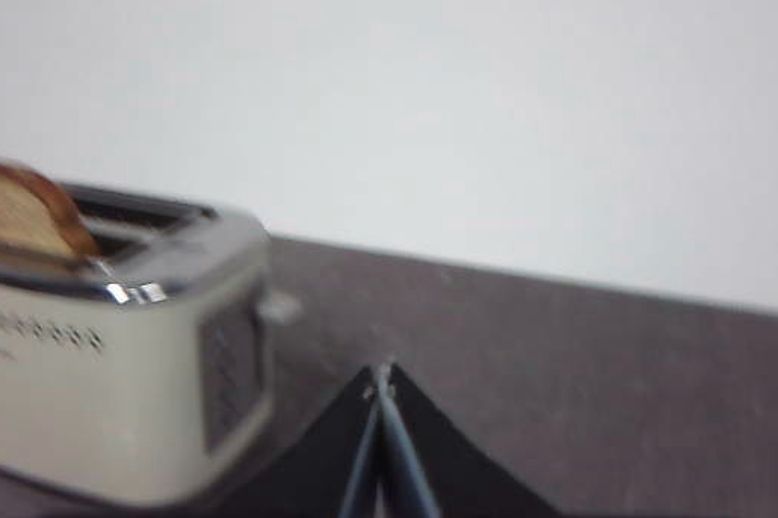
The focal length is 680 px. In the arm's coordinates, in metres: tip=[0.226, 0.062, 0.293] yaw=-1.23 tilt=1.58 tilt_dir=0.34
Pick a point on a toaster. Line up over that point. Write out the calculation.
Toaster: at (74, 346)
Where the gripper would land: below the image
Error right in the image ≈ -0.167 m
Error up in the image ≈ 0.248 m
Image right, in the arm's axes = (cos(yaw), sin(yaw)) = (cos(-1.23), sin(-1.23)) = (0.334, -0.942)
Image up, in the arm's axes = (-sin(yaw), cos(yaw)) = (0.942, 0.334)
Move = error right · image right + error up · image up = -0.167 · (0.334, -0.942) + 0.248 · (0.942, 0.334) = (0.178, 0.240) m
Goal = tip + move = (0.226, 0.062) + (0.178, 0.240) = (0.404, 0.302) m
Distance to move = √(0.178² + 0.240²) = 0.299 m
Lined up before moving (within 0.02 m)? 0.299 ≥ 0.02, so no
